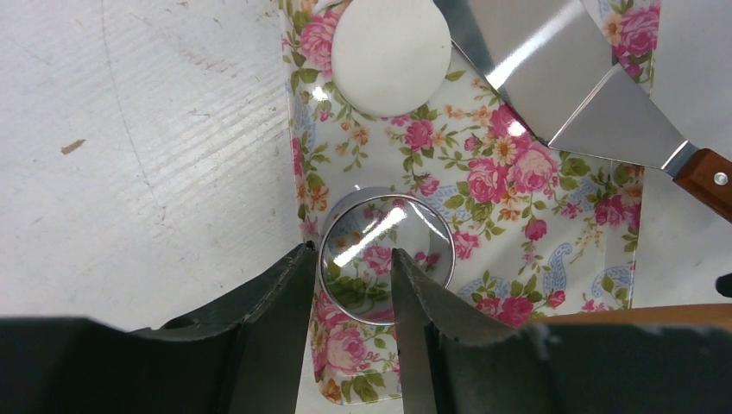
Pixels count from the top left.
Question: After a quarter turn to the right, which edge would the flowered tray located at (537, 204) be closer to, the top or bottom?
a. bottom
b. top
Answer: a

Question: If this photo were printed and then turned round through a full circle, which side would the flowered tray located at (537, 204) be on, left or right?
a. right
b. left
Answer: a

